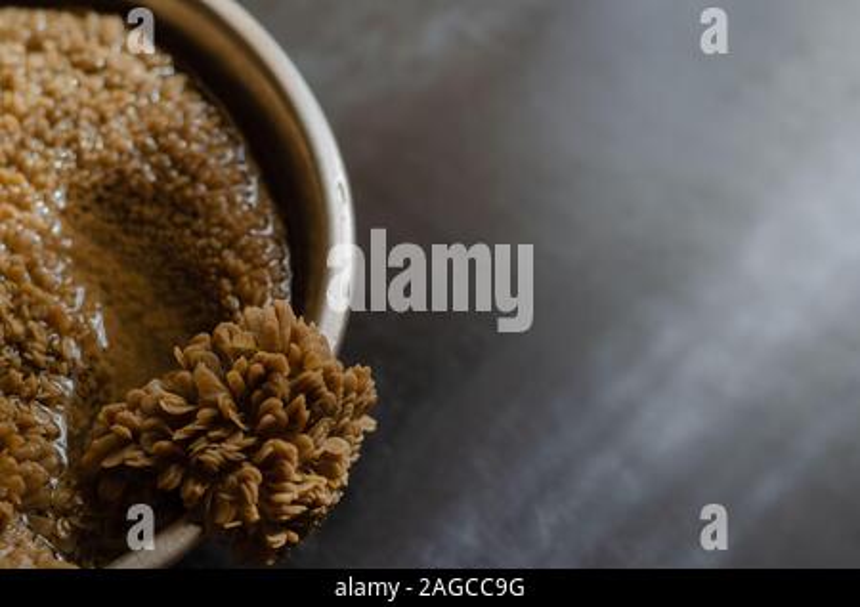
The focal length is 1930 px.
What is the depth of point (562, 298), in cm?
80.4
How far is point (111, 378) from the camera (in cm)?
65.8
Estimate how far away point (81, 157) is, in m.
0.674
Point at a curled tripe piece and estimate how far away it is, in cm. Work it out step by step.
Pixel: (241, 432)
Edges: (85, 474), (375, 394)
Apparent size = √((375 - 85)² + (474 - 394)²) = 301 px
Actual size ≈ 9.5 cm
Distance from the camera = focal length × actual size / apparent size = 1930 × 9.5 / 301 = 60.9 cm
